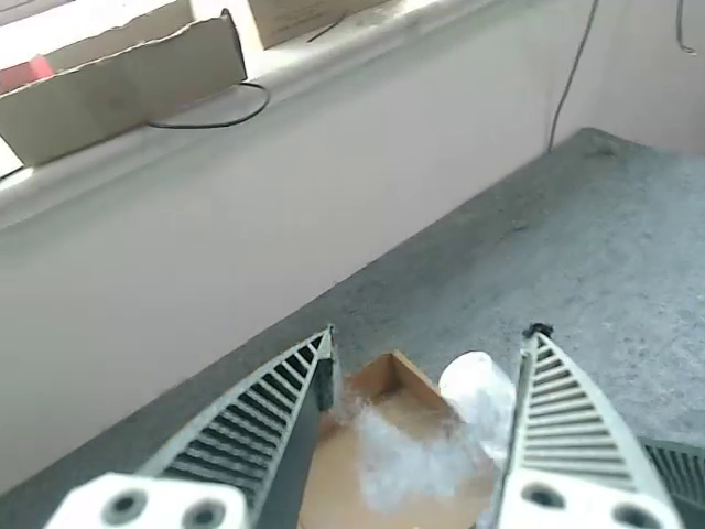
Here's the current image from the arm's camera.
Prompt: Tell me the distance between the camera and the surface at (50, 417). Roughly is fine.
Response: 475 mm

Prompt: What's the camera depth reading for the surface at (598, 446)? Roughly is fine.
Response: 83 mm

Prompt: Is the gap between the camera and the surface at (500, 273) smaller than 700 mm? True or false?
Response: true

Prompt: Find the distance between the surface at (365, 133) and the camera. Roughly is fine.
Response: 535 mm

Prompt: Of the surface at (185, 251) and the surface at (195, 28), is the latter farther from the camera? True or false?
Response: false

